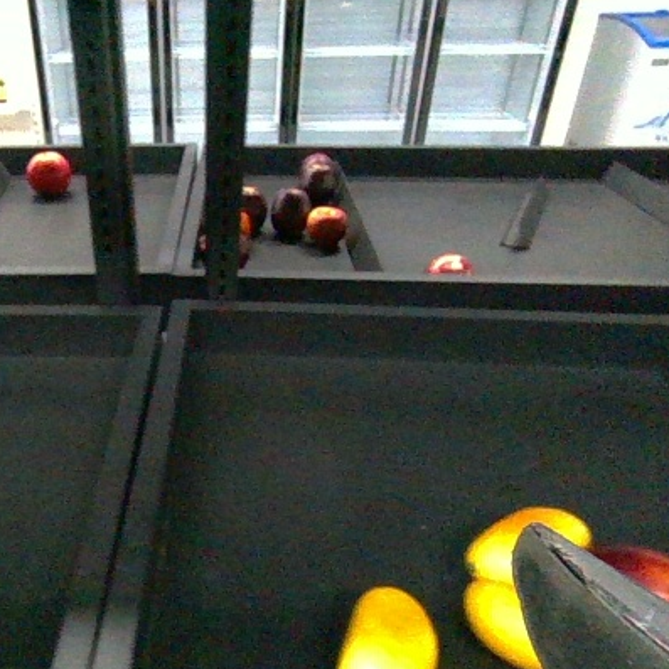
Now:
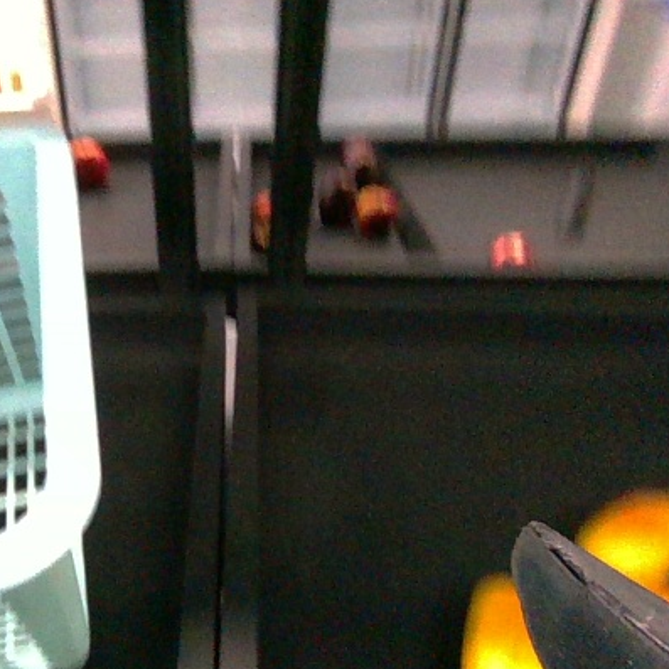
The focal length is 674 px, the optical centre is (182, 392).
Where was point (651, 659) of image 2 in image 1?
on the gripper
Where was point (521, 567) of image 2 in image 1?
on the gripper
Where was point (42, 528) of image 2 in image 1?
moved
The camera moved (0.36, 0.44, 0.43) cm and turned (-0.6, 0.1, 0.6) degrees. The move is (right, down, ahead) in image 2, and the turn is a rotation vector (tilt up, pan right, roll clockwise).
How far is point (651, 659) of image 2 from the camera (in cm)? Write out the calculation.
Match in image 1: it moves with the camera, so can't triangulate
Depth: about 7.4 cm
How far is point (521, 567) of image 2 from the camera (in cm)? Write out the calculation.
Match in image 1: it moves with the camera, so can't triangulate
Depth: about 9.8 cm
